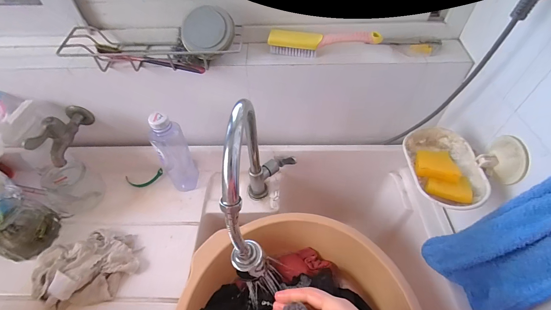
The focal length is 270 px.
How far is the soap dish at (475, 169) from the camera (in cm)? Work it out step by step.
Edge pixels: (403, 152), (529, 167)
Real size across the view ≈ 18.2 cm
Apparent size = √((529 - 403)² + (167 - 152)²) = 127 px
Depth = focal length · real size / apparent size = 270 · 18.2 / 127 = 38.7 cm
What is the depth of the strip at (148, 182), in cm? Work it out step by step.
Edge pixels: (126, 181), (163, 172)
Real size across the view ≈ 8.3 cm
Apparent size = √((163 - 126)² + (181 - 172)²) = 38 px
Depth = focal length · real size / apparent size = 270 · 8.3 / 38 = 59.0 cm
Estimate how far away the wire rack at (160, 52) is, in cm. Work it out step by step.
Edge pixels: (57, 48), (241, 51)
Real size across the view ≈ 31.0 cm
Apparent size = √((241 - 57)² + (51 - 48)²) = 184 px
Depth = focal length · real size / apparent size = 270 · 31.0 / 184 = 45.5 cm
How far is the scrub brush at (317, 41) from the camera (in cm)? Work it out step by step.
Edge pixels: (267, 39), (380, 42)
Real size across the view ≈ 18.6 cm
Apparent size = √((380 - 267)² + (42 - 39)²) = 113 px
Depth = focal length · real size / apparent size = 270 · 18.6 / 113 = 44.4 cm
